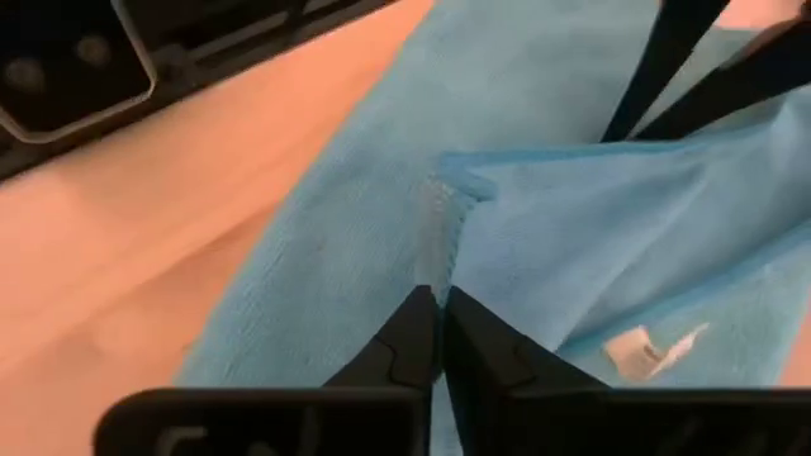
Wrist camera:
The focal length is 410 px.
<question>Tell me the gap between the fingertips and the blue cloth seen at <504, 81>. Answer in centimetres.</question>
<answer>The gap from the gripper tips to the blue cloth seen at <504, 81> is around 11.8 centimetres.</answer>
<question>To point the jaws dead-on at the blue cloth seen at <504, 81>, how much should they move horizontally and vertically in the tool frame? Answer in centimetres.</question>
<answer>The alignment correction needed for the blue cloth seen at <504, 81> in gripper coordinates is 3.5 centimetres to the right and 5.4 centimetres up.</answer>
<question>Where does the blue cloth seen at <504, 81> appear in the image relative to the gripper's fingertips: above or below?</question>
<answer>The blue cloth seen at <504, 81> appears above the gripper's fingertips in the image.</answer>
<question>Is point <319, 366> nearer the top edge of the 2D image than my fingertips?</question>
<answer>No.</answer>
